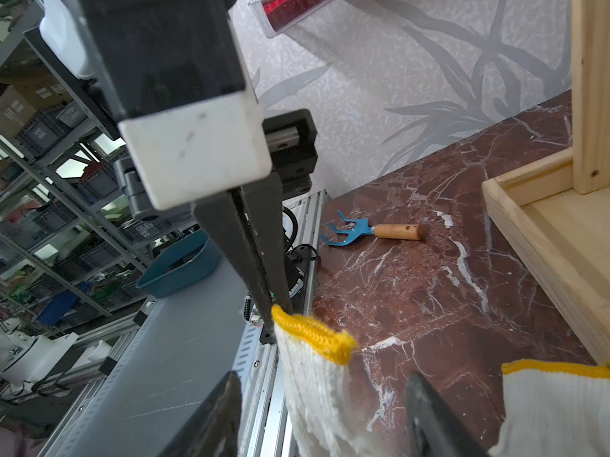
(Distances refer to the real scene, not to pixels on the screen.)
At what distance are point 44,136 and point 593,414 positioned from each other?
289.3 centimetres

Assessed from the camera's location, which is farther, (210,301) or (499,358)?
(210,301)

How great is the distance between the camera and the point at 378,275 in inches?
16.20

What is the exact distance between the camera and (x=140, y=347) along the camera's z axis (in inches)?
25.38

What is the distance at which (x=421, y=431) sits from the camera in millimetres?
72

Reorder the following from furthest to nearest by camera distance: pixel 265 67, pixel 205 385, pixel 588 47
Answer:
1. pixel 265 67
2. pixel 205 385
3. pixel 588 47

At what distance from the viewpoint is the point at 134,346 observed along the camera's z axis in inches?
25.99

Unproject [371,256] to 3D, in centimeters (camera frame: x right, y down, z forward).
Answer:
(11.3, 4.3, 45.0)

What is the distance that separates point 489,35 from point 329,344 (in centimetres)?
65.3

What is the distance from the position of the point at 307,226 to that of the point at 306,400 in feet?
1.718

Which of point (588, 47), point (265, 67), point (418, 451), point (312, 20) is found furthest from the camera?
point (265, 67)

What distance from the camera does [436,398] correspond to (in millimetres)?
74

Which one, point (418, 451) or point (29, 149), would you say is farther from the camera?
point (29, 149)

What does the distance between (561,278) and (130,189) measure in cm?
32.0

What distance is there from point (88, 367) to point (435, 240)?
77.9cm

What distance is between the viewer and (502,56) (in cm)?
51.6

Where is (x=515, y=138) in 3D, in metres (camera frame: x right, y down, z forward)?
(0.376, -0.149, 0.465)

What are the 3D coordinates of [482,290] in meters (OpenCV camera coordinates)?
(0.206, 0.067, 0.306)

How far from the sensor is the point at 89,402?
1.944ft

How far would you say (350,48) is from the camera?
55.5 centimetres

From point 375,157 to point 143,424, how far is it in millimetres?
661

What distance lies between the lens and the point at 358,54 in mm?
558
